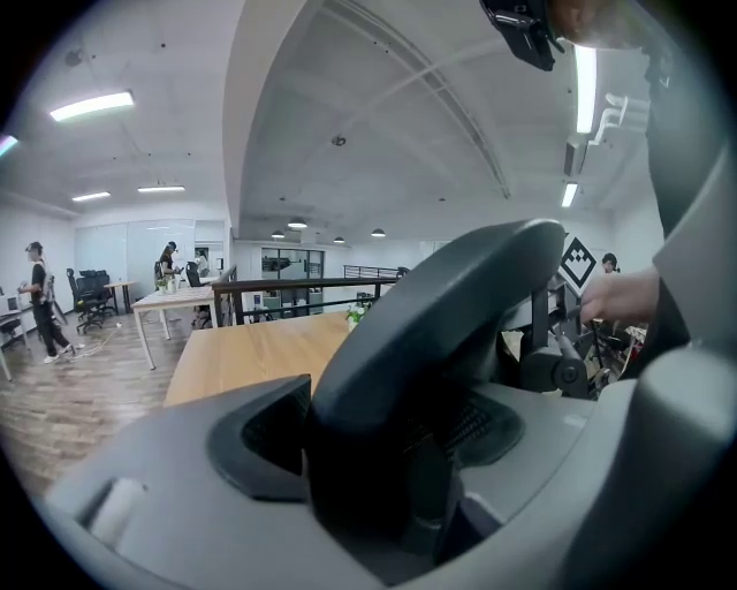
Prompt: Could you tell me how far apart the wooden desk at (253, 353) and pixel (446, 196) really are? Give it in feet. Leave out the unit.
Response: 19.6

Prompt: For pixel (446, 196) and the wooden desk at (253, 353), whose distance to the camera is larger?
Response: pixel (446, 196)

Prompt: Depth to pixel (486, 202), please. Give it in feet. Leave out the unit.
Response: 13.8

Prompt: Judging from the image, how far is pixel (483, 146) from pixel (361, 180)? Give it in feet. Leave out the unit.
Response: 9.6

